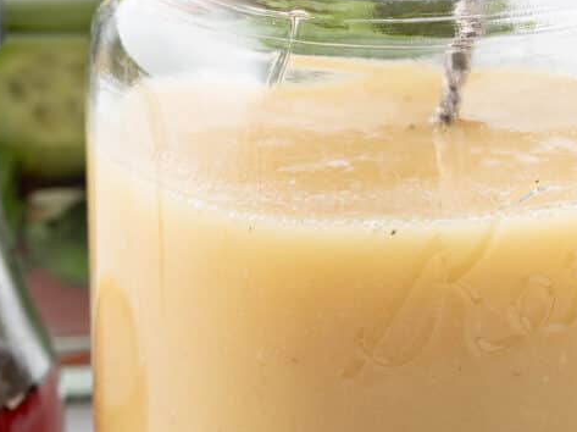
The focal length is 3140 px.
Is it the cucumber slice at (x=40, y=103) or the clear glass jar at (x=405, y=280) that's farther from the camera? the cucumber slice
